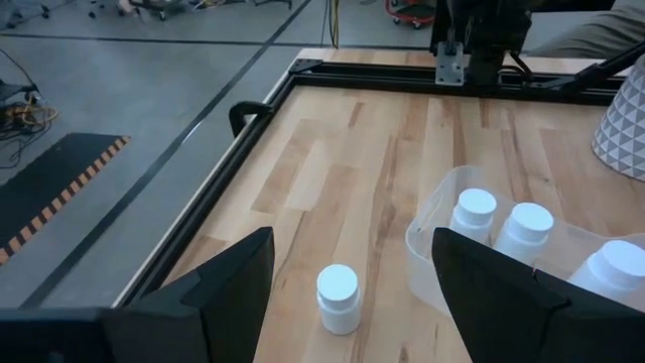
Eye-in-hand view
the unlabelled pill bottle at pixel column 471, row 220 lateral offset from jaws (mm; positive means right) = 141
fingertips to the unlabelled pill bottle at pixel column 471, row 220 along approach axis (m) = 0.210
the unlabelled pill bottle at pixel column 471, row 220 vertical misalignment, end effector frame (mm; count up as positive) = -94
